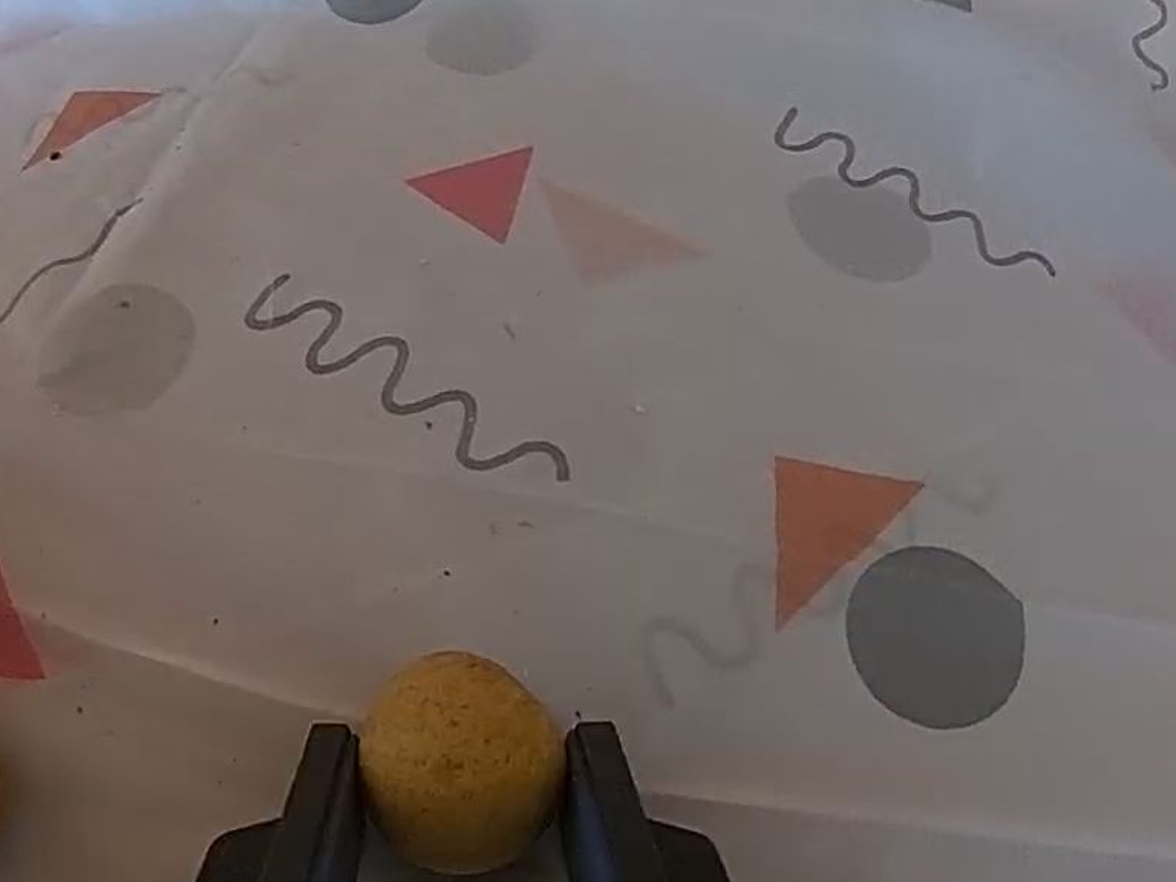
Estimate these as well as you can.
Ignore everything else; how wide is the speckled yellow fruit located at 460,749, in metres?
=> 0.026 metres or so.
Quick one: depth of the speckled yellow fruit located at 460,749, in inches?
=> I'd estimate 4.2 inches.
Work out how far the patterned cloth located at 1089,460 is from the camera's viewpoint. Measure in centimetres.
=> Around 14.0 centimetres.
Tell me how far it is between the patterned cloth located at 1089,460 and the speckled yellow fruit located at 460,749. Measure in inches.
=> Just about 4.8 inches.
